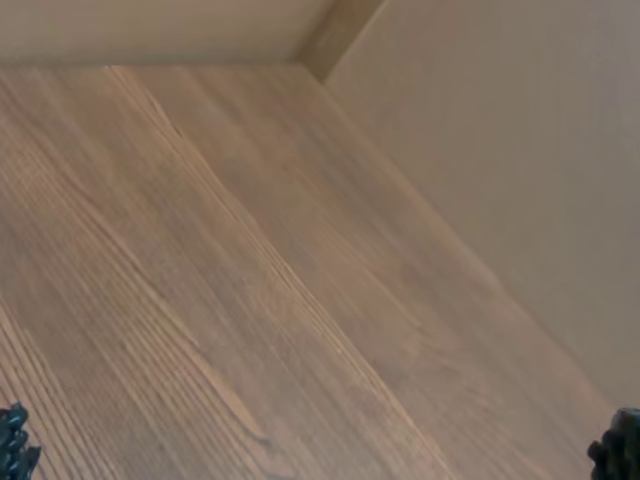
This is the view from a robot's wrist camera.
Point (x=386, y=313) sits 659 mm from the camera.
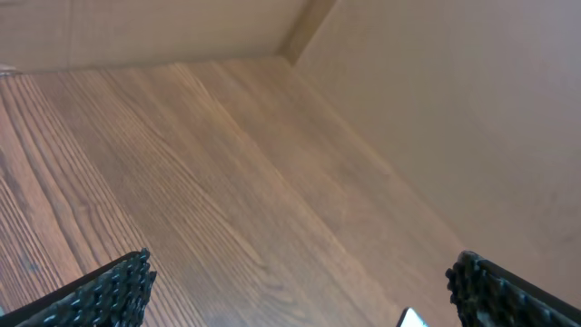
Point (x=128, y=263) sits 82 mm from the camera.
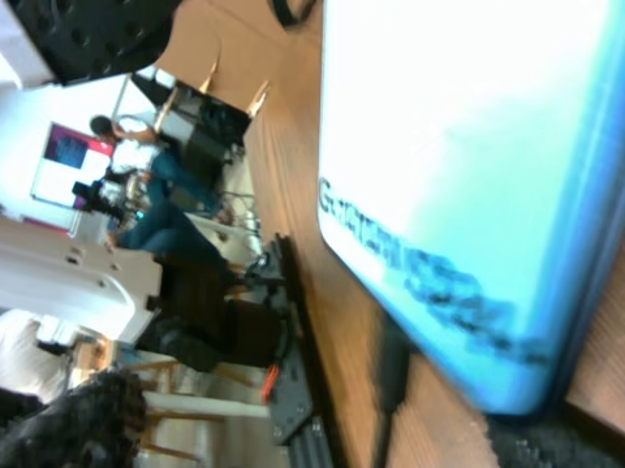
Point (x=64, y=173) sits 3425 mm from the camera.
